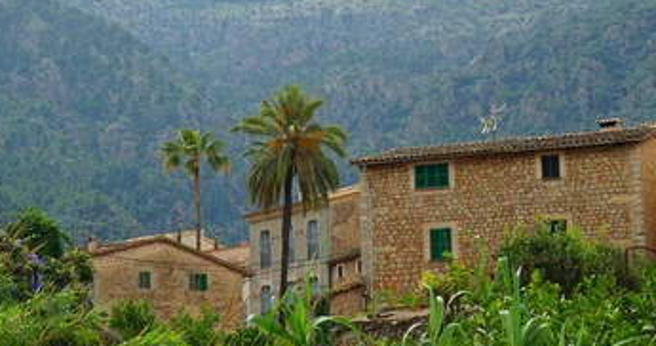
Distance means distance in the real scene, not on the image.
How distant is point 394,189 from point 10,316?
29.0 metres

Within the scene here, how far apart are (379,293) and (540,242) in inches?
282

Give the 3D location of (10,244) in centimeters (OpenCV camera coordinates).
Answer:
(-355, 80, 1605)

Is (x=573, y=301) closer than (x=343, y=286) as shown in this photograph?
Yes

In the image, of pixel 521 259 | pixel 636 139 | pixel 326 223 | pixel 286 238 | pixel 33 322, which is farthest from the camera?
pixel 326 223

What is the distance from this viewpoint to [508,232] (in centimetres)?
3506

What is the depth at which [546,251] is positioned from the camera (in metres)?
31.9

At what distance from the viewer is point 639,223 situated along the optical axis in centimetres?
3803

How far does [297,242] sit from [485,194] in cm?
2194

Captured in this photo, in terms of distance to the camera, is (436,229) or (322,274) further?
(322,274)

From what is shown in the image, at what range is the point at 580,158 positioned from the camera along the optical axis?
38.9 m

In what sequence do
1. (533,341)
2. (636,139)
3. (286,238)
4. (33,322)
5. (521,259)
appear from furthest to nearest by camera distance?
(286,238)
(636,139)
(521,259)
(33,322)
(533,341)

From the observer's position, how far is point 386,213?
41091 millimetres

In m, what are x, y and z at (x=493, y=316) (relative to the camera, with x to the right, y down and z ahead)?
(1.25, 1.08, 10.69)

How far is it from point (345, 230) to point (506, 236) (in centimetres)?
2349

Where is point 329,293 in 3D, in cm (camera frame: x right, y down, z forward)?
(6, 366, 4321)

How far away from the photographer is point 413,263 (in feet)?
133

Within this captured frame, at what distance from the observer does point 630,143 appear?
38.2m

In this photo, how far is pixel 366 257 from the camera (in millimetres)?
41392

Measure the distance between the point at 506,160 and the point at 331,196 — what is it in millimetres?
19606

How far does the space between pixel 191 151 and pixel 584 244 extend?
149 feet

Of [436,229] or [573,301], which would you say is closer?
[573,301]

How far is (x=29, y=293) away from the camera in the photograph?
13930 millimetres
